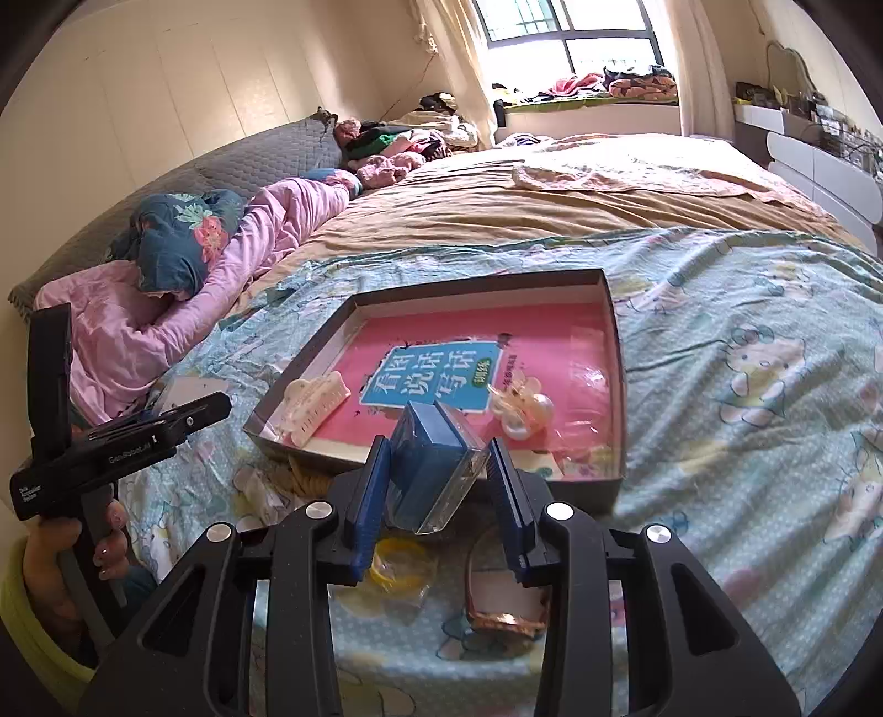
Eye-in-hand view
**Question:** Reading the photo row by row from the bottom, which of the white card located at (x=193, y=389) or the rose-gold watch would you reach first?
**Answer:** the rose-gold watch

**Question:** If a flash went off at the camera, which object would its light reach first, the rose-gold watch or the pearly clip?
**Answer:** the rose-gold watch

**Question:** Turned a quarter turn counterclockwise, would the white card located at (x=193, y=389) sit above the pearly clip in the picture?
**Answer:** no

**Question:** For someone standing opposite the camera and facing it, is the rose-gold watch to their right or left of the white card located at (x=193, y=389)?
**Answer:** left

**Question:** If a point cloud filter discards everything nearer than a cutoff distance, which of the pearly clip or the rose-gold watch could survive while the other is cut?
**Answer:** the pearly clip

